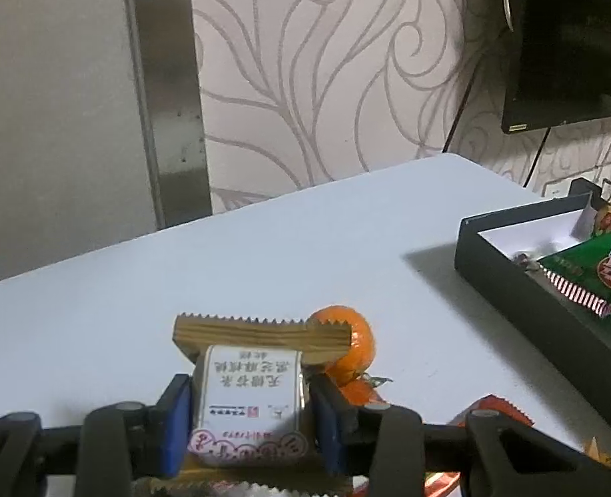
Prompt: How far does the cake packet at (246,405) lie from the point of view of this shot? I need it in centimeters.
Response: 13.1 cm

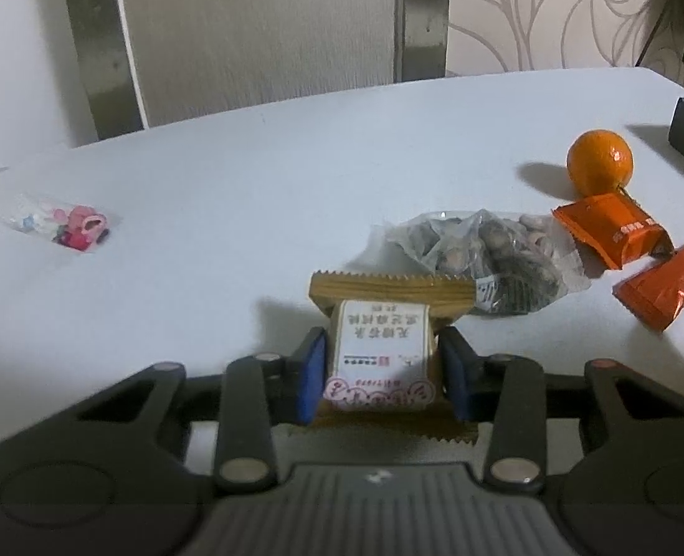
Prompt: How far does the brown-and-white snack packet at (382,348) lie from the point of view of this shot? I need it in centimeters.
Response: 13.8 cm

